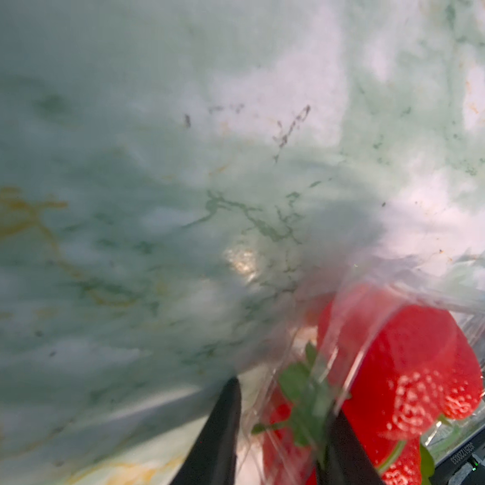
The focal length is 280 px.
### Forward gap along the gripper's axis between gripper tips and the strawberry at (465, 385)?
1.0 cm.

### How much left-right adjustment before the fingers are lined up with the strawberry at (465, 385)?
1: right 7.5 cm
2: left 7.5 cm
1

